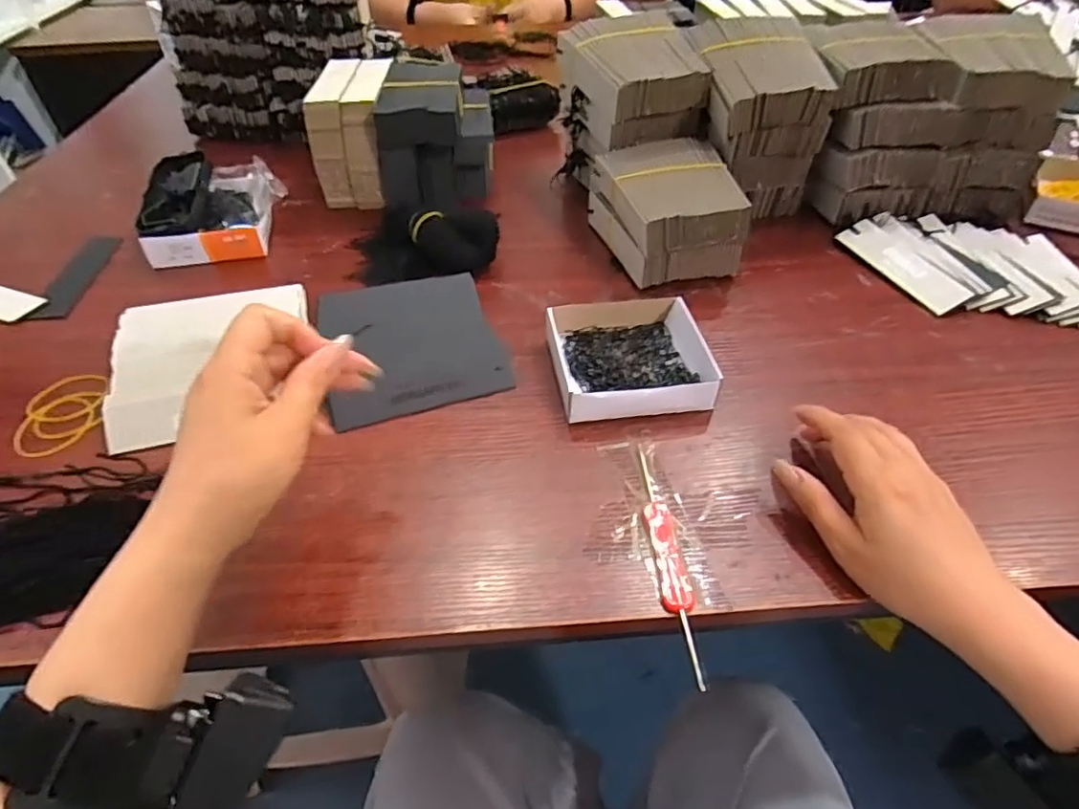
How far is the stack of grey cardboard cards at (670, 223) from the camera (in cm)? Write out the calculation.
Opposite edges: (589, 213), (751, 213)
Real size parallel to the image plane ≈ 14.6 cm
Apparent size = 751 - 589 = 162 px
Focal length ≈ 590 px
Depth = focal length * real size / apparent size = 590 * 14.6 / 162 = 53.2 cm
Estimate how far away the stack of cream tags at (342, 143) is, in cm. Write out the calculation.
Opposite edges: (348, 59), (340, 209)
Real size parallel to the image plane ≈ 15.7 cm
Apparent size = sqrt((348 - 340)^2 + (209 - 59)^2) = 150 px
Depth = focal length * real size / apparent size = 590 * 15.7 / 150 = 61.8 cm
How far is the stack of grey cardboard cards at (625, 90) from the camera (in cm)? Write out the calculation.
Opposite edges: (567, 91), (707, 65)
Real size parallel to the image plane ≈ 13.7 cm
Apparent size = sqrt((707 - 567)^2 + (91 - 65)^2) = 142 px
Depth = focal length * real size / apparent size = 590 * 13.7 / 142 = 56.9 cm
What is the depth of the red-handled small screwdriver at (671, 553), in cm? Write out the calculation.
Opposite edges: (638, 443), (701, 692)
Real size parallel to the image plane ≈ 14.3 cm
Apparent size = sqrt((701 - 638)^2 + (692 - 443)^2) = 257 px
Depth = focal length * real size / apparent size = 590 * 14.3 / 257 = 32.8 cm
